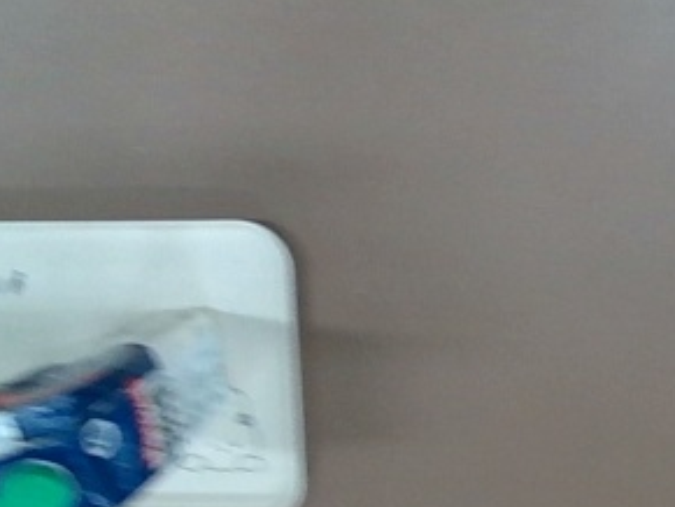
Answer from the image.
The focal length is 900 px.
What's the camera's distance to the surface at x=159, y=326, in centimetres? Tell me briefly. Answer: The distance from the camera to the surface at x=159, y=326 is 64.5 centimetres.
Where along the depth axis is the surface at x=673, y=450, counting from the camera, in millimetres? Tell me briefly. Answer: The surface at x=673, y=450 appears at a camera distance of 602 millimetres.
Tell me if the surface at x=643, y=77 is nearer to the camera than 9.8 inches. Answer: no
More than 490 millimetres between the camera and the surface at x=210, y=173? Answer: yes
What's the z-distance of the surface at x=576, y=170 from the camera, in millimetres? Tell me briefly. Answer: The z-distance from the camera to the surface at x=576, y=170 is 577 millimetres.
